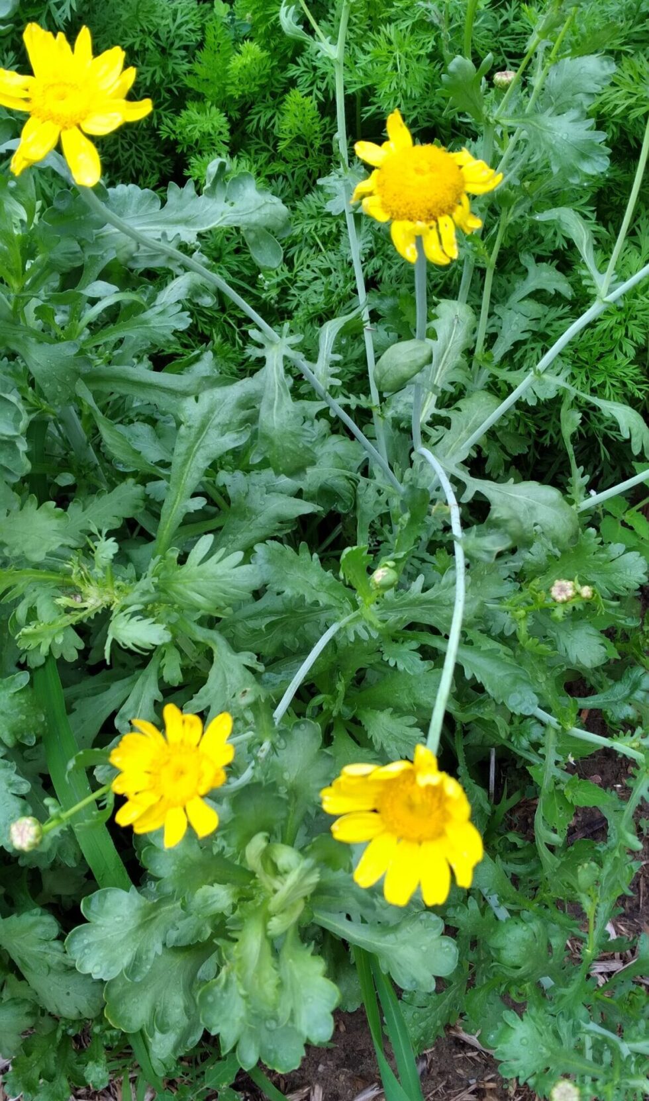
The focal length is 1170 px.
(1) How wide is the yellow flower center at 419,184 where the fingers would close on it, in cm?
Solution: 2.7 cm.
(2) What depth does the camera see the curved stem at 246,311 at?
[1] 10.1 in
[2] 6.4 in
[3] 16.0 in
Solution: 3
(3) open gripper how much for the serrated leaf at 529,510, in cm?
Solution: 2.3 cm.
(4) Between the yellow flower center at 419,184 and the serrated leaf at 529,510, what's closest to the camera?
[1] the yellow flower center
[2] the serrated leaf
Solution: 1
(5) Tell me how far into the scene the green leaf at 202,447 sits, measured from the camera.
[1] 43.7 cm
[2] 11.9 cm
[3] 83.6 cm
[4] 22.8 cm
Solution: 1
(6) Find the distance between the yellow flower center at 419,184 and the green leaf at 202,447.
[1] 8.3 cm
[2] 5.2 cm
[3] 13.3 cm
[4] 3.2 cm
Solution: 3
